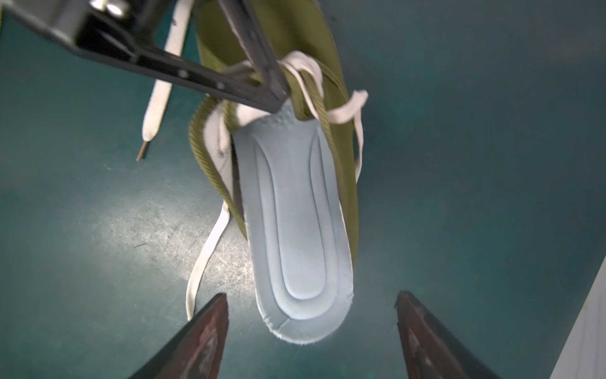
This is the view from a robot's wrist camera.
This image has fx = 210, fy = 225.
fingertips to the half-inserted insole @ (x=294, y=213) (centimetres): 6.0
